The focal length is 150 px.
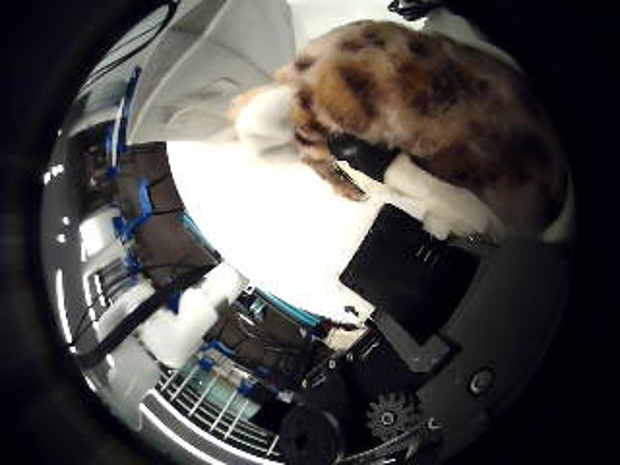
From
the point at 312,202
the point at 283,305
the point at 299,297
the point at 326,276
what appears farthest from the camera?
the point at 283,305

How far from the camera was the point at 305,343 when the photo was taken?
92.2cm

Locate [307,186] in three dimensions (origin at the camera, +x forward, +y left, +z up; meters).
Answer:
(0.213, 0.000, 0.063)

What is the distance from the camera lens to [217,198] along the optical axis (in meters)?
0.276

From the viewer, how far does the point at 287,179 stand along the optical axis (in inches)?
8.56

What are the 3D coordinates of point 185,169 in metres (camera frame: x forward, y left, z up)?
(0.281, 0.305, 0.150)

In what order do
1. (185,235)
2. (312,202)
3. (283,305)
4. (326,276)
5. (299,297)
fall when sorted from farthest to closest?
(185,235) → (283,305) → (299,297) → (326,276) → (312,202)

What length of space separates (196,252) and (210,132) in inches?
89.53

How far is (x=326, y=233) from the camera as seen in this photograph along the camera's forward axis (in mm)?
230

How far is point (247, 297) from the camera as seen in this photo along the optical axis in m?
0.735

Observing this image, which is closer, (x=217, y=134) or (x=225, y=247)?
(x=217, y=134)

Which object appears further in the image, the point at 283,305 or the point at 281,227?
the point at 283,305

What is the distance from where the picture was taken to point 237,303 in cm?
71.1

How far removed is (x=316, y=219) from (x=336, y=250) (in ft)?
0.197

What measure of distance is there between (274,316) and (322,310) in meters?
1.845

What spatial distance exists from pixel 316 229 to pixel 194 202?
0.312 m

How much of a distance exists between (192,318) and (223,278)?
0.118 metres

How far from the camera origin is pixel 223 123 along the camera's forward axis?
0.623 feet

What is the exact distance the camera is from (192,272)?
0.342 metres

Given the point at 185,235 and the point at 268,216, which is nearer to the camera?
the point at 268,216

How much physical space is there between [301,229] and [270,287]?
173mm

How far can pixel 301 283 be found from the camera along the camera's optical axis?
0.285m

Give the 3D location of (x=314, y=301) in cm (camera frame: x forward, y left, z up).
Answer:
(29.2, -1.7, -15.2)
